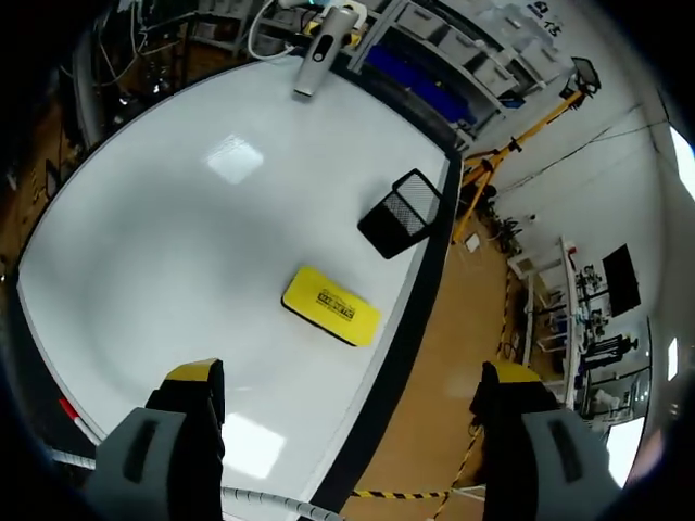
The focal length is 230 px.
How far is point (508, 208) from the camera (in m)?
2.17
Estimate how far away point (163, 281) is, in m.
0.19
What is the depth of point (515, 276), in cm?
213.3
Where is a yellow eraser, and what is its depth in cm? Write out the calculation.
Pixel: (315, 297)
Edges: (291, 282), (374, 332)
Size in the image = √((374 - 291)² + (332 - 282)²) = 97 px
Real size ≈ 11.1 cm
Distance from the camera = focal length · real size / size in the image = 230 · 11.1 / 97 = 26.3 cm
